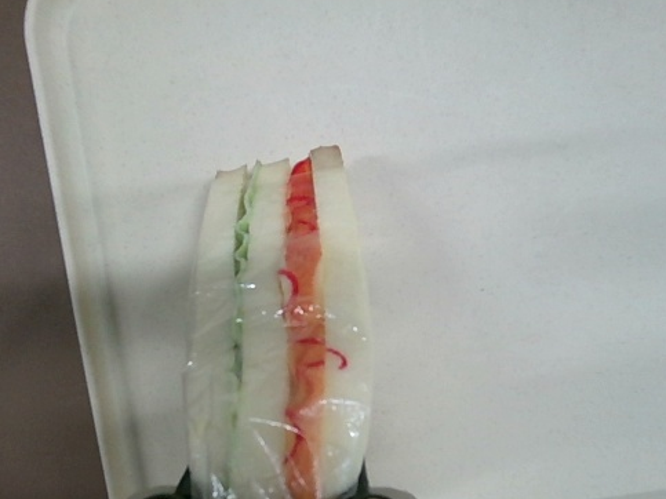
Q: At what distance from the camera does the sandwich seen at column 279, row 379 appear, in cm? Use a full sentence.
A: The camera is separated from the sandwich seen at column 279, row 379 by 13.0 centimetres.
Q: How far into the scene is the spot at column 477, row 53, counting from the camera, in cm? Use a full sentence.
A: The spot at column 477, row 53 lies at roughly 22.0 centimetres from the camera.
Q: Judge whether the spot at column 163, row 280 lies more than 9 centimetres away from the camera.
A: yes
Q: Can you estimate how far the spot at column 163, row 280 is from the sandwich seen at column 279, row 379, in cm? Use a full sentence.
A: The spot at column 163, row 280 lies at a distance from the sandwich seen at column 279, row 379 of about 10.2 centimetres.
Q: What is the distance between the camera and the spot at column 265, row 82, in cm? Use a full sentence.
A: Relative to the camera, the spot at column 265, row 82 sits at a depth of 21.3 centimetres.
